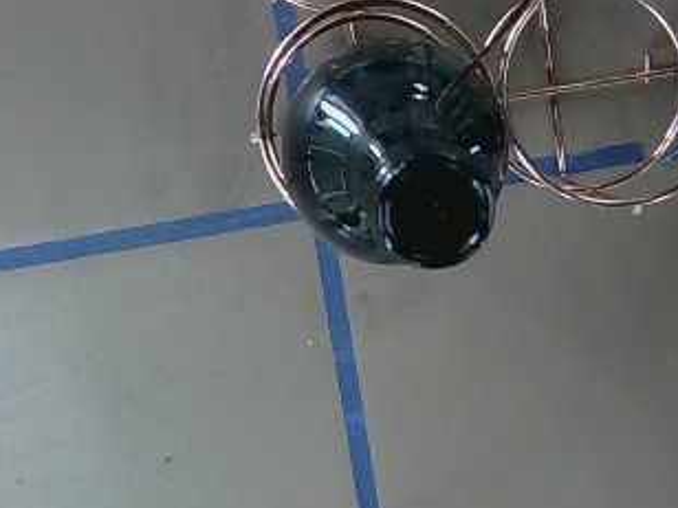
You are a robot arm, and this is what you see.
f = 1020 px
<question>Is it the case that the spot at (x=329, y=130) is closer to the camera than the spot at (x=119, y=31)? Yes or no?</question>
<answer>yes</answer>
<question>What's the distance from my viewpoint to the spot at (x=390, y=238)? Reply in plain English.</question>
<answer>The camera's distance to the spot at (x=390, y=238) comes out to 223 mm.</answer>
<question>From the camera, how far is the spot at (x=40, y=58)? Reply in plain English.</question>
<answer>The spot at (x=40, y=58) is at a depth of 464 mm.</answer>
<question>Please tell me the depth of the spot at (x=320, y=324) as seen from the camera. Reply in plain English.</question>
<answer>The camera is separated from the spot at (x=320, y=324) by 483 mm.</answer>
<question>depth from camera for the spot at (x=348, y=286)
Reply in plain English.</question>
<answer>Seen from the camera, the spot at (x=348, y=286) lies at a depth of 480 mm.</answer>
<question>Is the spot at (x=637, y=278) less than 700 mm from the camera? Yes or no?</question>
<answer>yes</answer>
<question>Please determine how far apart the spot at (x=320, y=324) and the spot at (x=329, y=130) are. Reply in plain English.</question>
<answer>The spot at (x=329, y=130) lies at a distance from the spot at (x=320, y=324) of about 190 mm.</answer>
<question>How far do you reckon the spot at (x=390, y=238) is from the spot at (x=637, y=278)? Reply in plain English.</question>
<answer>The real-world distance between the spot at (x=390, y=238) and the spot at (x=637, y=278) is approximately 288 mm.</answer>
